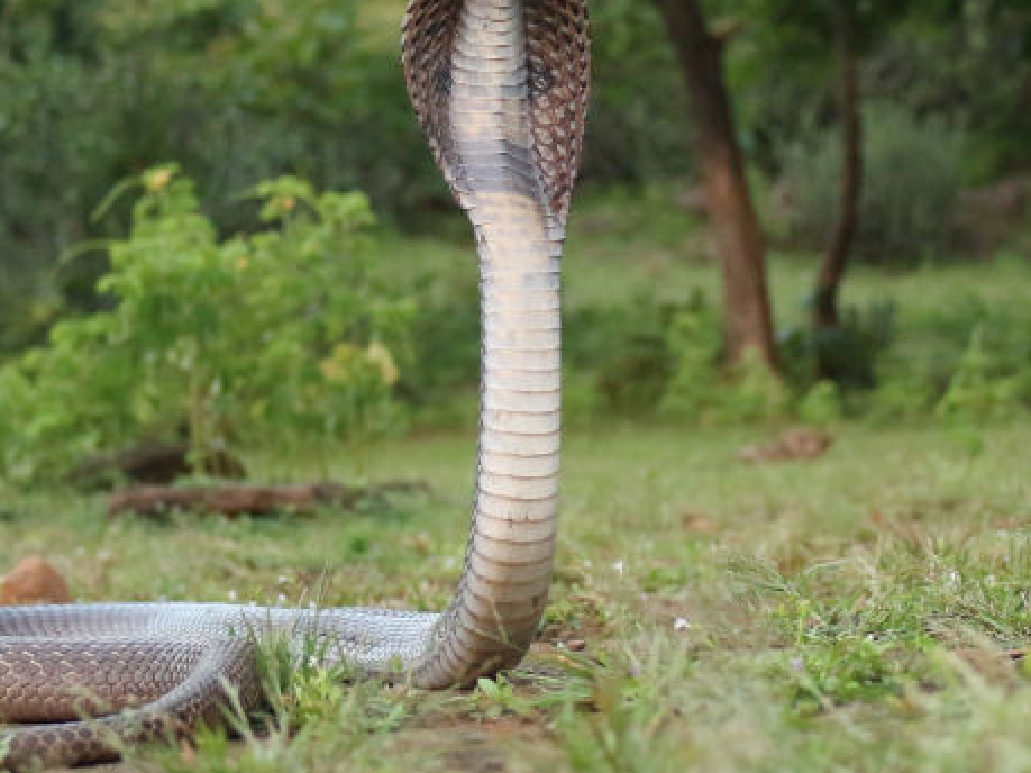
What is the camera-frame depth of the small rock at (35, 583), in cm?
465.2
